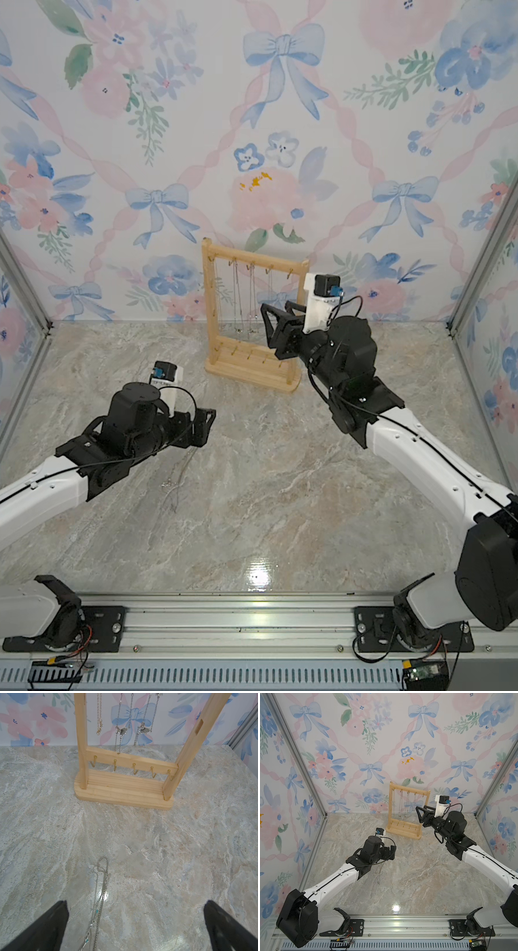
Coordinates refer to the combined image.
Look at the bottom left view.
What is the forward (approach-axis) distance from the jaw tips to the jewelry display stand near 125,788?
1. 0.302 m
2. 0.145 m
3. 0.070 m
1
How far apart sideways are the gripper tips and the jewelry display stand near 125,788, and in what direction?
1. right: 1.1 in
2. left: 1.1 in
2
